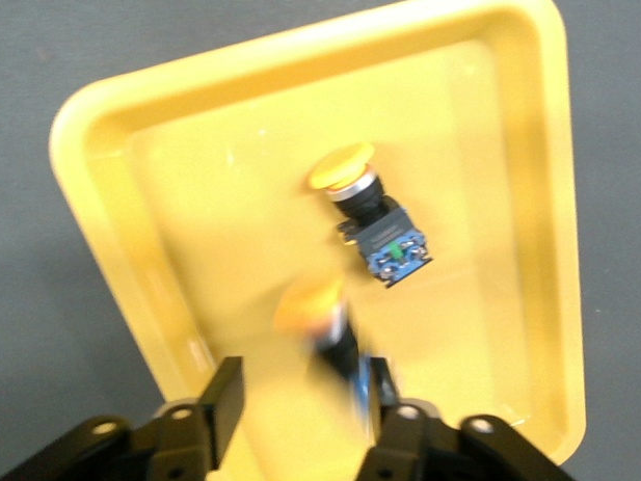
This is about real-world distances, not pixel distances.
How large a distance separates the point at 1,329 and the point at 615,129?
410mm

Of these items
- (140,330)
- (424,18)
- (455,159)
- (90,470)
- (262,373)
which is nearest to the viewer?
(90,470)

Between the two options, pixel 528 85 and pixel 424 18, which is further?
pixel 528 85

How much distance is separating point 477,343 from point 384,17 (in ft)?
0.739

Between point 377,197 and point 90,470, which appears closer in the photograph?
point 90,470

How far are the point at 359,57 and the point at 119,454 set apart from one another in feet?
0.662

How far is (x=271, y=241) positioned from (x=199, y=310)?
6.4 centimetres

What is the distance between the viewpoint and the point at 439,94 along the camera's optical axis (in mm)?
236

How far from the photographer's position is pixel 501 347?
0.298 meters

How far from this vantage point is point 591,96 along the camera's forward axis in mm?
251

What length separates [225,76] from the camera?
195mm

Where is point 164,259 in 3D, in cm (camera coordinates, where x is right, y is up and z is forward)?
(-9.3, -1.1, 24.0)

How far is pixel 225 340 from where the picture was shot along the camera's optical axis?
26.5 centimetres

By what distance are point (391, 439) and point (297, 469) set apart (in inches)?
9.52

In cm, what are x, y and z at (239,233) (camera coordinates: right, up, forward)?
(-4.9, 0.4, 24.5)

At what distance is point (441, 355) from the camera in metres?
0.292

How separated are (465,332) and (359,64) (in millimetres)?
196

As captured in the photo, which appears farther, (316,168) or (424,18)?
(316,168)

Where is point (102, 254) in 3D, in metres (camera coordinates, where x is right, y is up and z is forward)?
(-0.113, -0.007, 0.208)

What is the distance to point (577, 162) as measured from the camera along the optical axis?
0.263 metres

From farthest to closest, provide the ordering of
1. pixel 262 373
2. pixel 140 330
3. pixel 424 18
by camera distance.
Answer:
pixel 262 373 > pixel 140 330 > pixel 424 18

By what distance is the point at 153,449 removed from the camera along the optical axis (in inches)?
4.22

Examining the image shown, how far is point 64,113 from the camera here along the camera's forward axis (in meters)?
0.188
